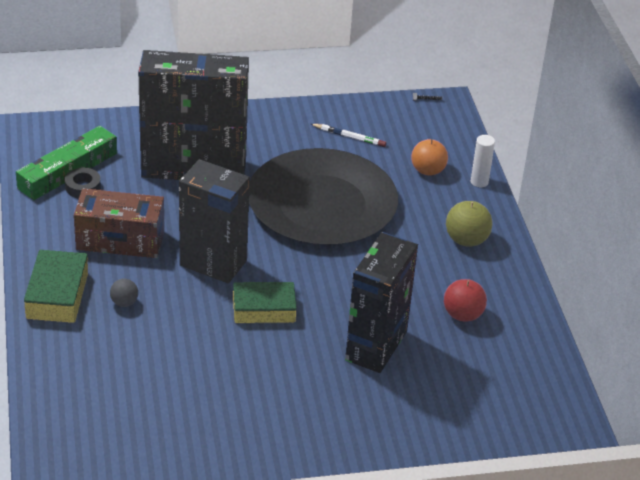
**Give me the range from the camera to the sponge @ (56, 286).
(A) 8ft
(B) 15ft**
A

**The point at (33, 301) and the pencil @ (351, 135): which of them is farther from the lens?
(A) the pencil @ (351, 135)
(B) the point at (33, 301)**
A

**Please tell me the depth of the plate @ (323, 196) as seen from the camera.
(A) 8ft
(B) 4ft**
A

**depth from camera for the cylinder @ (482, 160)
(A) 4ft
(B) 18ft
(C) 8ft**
C

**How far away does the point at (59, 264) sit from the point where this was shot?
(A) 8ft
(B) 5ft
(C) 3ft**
A

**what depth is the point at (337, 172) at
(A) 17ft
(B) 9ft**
B

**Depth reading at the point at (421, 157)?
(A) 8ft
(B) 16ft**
A

